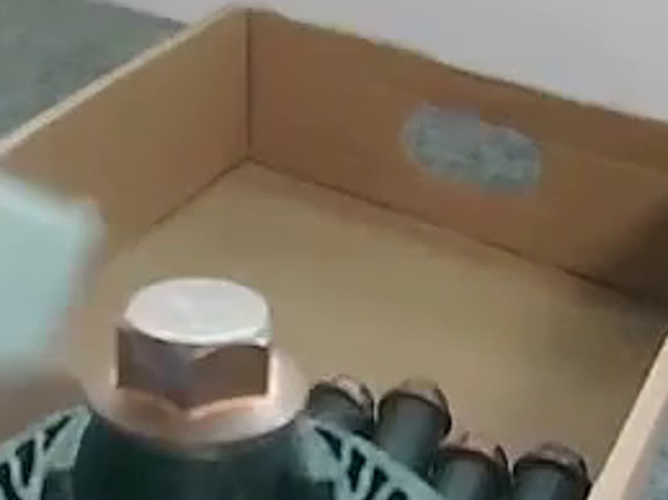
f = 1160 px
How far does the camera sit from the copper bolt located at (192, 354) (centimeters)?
10.5cm

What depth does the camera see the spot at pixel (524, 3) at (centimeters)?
46.3cm

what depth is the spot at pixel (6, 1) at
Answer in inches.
22.3in

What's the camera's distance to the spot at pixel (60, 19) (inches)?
21.8in

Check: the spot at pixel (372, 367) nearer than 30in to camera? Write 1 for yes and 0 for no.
1

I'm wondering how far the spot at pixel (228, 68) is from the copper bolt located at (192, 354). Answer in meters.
0.318m

